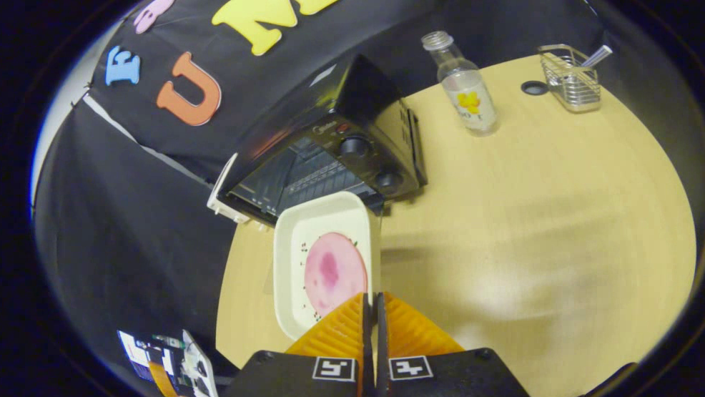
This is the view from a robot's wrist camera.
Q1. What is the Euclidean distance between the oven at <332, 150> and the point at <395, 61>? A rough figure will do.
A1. Around 0.45 m

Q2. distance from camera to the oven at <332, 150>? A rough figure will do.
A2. Around 0.27 m

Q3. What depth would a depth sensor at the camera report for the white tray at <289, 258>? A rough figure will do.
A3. Around 0.22 m

